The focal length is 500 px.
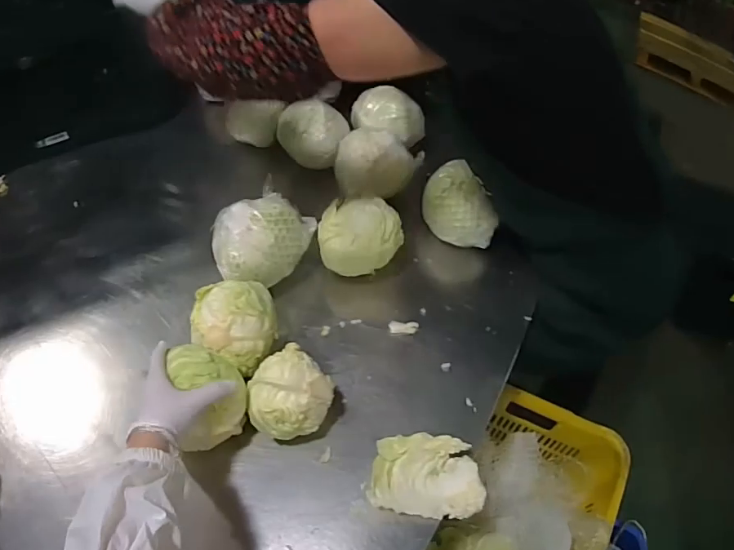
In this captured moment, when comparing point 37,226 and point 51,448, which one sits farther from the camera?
point 37,226

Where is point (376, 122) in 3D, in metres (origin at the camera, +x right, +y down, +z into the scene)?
(0.020, -0.286, 0.914)

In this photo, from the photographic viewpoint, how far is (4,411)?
24.84 inches

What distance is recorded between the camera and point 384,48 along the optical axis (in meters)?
0.479

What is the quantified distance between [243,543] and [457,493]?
0.266 metres

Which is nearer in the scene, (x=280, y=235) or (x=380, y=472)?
(x=380, y=472)

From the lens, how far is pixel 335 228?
73.4 centimetres

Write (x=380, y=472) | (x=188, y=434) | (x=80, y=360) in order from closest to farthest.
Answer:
(x=188, y=434)
(x=380, y=472)
(x=80, y=360)

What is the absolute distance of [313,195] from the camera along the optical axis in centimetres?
99.2

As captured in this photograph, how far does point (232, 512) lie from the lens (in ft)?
1.802

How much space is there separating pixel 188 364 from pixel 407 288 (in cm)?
37.6

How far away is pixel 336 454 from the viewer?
23.75 inches

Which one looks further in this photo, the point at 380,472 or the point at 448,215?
the point at 448,215

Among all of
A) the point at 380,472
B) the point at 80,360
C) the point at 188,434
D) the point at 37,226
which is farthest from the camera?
the point at 37,226

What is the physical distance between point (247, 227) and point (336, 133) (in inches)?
12.36

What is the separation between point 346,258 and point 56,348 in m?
0.494

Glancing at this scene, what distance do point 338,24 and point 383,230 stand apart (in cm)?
32.1

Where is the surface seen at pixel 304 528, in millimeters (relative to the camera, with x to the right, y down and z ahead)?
(-71, 305, 546)

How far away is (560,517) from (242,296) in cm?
72.5

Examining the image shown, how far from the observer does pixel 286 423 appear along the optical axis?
0.554 m

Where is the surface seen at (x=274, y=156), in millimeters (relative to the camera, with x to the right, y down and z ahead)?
(-204, -267, 1092)

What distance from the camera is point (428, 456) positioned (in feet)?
1.920

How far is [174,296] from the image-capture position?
2.546 feet
